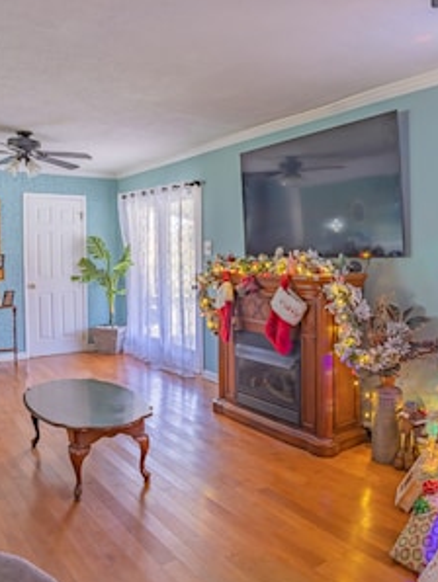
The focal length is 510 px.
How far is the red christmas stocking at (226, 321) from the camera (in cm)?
395.1
